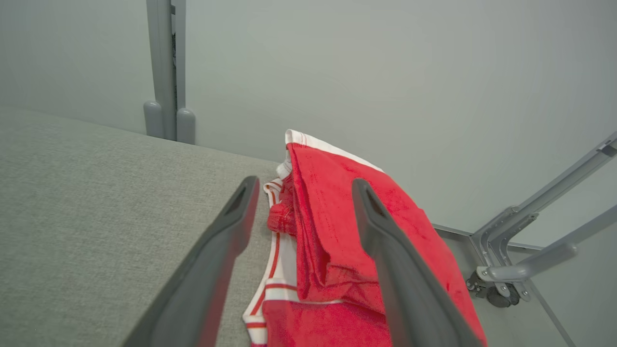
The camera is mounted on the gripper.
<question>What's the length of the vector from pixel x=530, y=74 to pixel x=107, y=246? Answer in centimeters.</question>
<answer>74.0</answer>
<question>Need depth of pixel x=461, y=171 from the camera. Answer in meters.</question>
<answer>0.657</answer>
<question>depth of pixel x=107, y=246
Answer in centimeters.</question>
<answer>16.7</answer>
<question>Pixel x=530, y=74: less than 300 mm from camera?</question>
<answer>no</answer>
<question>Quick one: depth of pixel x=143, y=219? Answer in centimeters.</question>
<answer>19.2</answer>
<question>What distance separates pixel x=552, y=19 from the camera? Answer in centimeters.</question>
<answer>40.6</answer>
